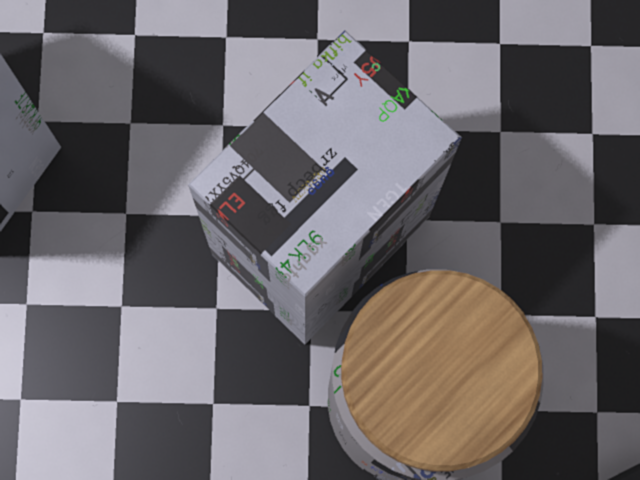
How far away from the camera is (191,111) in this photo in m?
0.745

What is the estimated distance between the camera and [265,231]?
57.3 centimetres

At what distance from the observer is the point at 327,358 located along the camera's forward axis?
28.38 inches

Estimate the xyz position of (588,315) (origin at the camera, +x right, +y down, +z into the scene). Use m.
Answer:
(0.137, 0.038, 0.726)

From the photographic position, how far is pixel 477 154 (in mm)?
742

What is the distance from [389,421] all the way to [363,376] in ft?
0.068

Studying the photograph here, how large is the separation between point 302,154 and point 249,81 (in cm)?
17.8

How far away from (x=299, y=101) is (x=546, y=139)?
0.670ft

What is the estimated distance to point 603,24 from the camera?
2.483ft

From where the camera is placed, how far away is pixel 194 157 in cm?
74.0

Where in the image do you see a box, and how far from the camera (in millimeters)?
(324,185), 577 millimeters

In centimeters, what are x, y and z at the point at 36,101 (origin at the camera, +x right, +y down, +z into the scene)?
(-14.8, -7.2, 74.5)

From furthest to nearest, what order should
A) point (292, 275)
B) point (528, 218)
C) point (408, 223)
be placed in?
point (528, 218) > point (408, 223) > point (292, 275)

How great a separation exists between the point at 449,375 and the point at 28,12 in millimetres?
326

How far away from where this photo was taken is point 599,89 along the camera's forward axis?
29.52 inches

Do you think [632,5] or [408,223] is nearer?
[408,223]

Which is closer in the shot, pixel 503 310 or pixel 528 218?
pixel 503 310

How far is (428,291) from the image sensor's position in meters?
0.579
